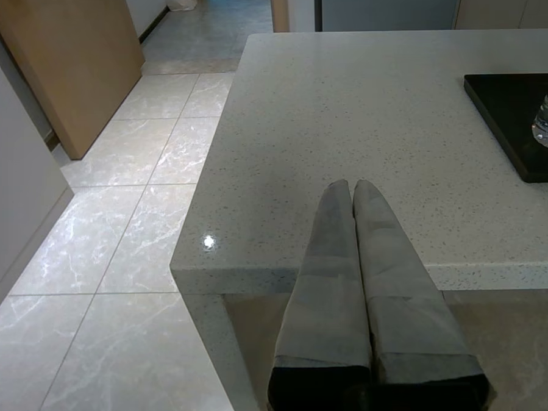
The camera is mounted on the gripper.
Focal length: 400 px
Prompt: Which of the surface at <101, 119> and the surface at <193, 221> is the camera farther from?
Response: the surface at <101, 119>

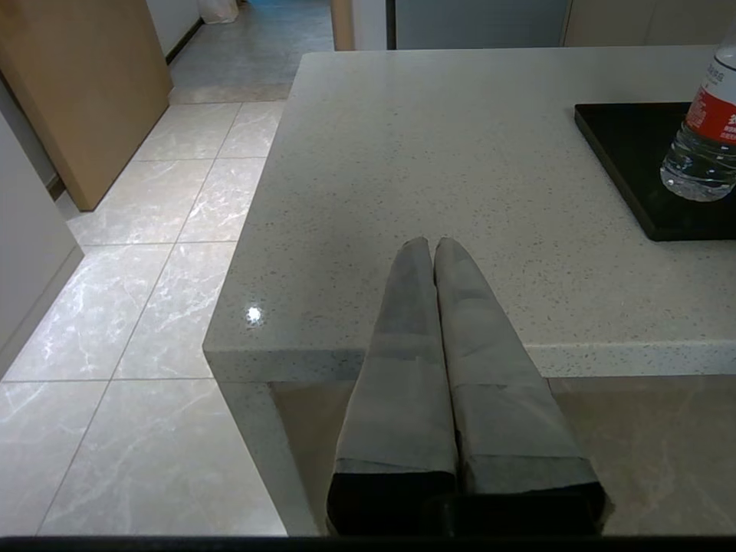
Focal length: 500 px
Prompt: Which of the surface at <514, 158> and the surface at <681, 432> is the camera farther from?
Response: the surface at <681, 432>

